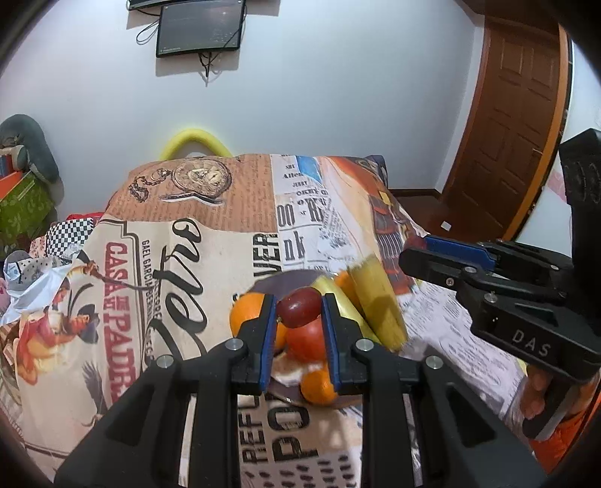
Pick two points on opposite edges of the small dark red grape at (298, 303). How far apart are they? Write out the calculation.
Real size ≈ 1.9 cm
Edges: (292, 291), (308, 323)
Apparent size = √((308 - 292)² + (323 - 291)²) = 36 px
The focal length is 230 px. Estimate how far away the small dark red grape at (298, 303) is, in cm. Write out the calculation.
Distance from the camera = focal length · real size / apparent size = 230 · 1.9 / 36 = 12.1 cm
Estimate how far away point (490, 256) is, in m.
0.115
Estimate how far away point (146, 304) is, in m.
0.238
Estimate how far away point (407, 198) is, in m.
1.890
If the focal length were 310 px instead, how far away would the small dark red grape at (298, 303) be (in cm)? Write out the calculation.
Distance from the camera = focal length · real size / apparent size = 310 · 1.9 / 36 = 16.4 cm
